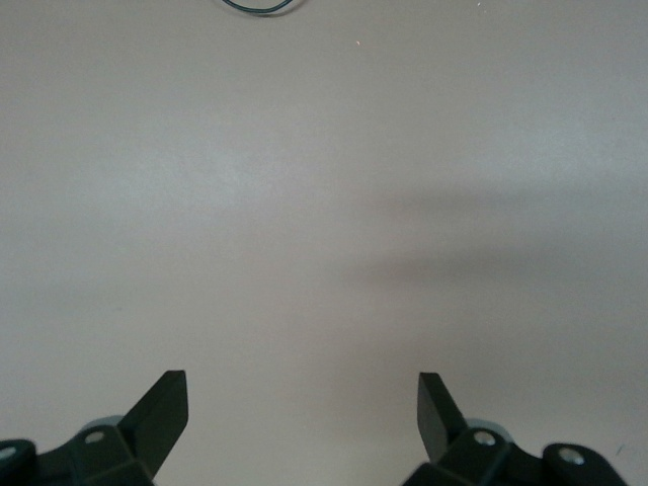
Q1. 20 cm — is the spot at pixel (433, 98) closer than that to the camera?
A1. no

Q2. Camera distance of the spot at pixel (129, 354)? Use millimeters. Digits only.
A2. 596

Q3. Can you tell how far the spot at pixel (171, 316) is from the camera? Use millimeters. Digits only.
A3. 584

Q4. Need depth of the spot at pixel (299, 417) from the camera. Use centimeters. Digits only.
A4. 59.8

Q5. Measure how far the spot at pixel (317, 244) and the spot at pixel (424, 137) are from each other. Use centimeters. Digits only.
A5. 20.7

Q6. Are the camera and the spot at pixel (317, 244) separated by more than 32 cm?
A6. yes

